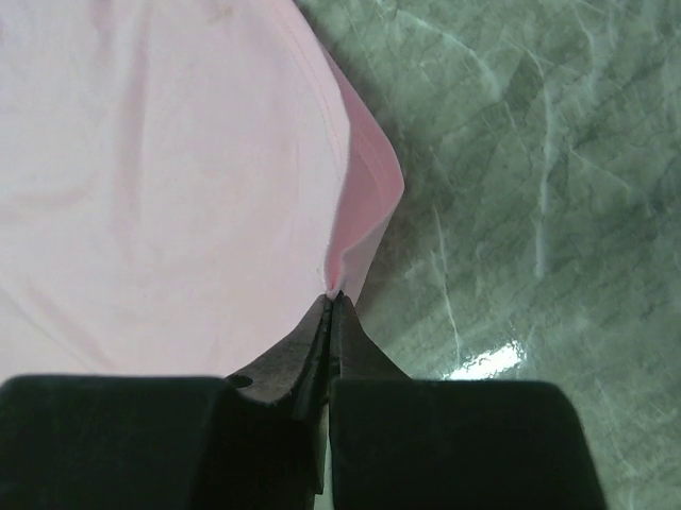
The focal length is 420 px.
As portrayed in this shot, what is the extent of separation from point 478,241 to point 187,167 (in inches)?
7.48

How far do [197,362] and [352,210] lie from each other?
0.551ft

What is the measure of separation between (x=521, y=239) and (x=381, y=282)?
0.073m

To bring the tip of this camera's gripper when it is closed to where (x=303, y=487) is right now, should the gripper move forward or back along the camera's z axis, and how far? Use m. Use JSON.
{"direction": "back", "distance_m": 0.076}

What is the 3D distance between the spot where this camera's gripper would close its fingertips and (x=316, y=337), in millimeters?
48

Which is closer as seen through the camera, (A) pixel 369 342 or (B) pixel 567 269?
(A) pixel 369 342

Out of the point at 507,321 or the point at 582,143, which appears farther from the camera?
the point at 507,321

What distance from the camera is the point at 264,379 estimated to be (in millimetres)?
75

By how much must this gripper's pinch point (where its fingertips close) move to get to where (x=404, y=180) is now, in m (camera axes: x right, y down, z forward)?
(0.033, -0.055, 0.059)

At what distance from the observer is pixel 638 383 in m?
0.175

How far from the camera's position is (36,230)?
36.7 cm

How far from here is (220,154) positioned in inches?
10.20

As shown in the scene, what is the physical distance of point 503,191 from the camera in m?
0.188

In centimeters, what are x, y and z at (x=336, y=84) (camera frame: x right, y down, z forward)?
(-0.6, -8.7, 21.4)

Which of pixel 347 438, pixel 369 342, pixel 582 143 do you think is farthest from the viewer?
pixel 582 143

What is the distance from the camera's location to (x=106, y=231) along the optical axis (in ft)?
1.054

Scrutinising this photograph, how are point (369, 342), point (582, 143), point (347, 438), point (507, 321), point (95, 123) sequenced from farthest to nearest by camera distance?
1. point (95, 123)
2. point (507, 321)
3. point (582, 143)
4. point (369, 342)
5. point (347, 438)

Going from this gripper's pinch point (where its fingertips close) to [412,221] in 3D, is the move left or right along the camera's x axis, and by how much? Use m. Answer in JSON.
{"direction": "right", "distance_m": 0.037}

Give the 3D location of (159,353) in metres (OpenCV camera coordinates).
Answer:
(-0.144, 0.076, 0.314)

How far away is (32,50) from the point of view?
1.088ft

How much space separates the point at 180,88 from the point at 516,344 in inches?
9.79

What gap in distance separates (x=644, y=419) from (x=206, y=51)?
0.974 feet

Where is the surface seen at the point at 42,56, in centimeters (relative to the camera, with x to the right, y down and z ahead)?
(-24.3, -15.6, 32.8)

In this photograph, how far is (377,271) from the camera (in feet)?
0.729

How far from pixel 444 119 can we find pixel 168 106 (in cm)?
18.4

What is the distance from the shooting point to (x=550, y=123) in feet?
0.576

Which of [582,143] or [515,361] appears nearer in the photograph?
[582,143]
